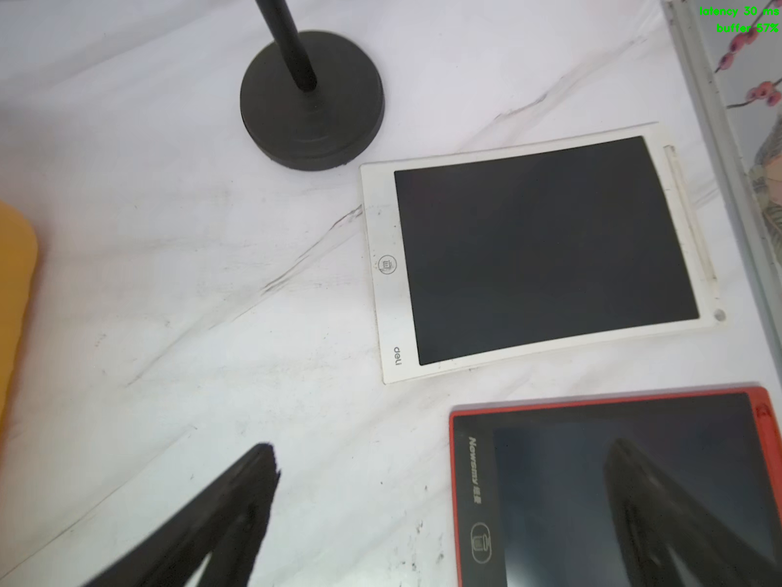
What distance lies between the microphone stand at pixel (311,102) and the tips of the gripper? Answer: 0.260 m
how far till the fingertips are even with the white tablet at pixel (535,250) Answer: 0.174 m
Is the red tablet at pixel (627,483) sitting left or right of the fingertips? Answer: right
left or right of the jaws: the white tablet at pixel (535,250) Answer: right
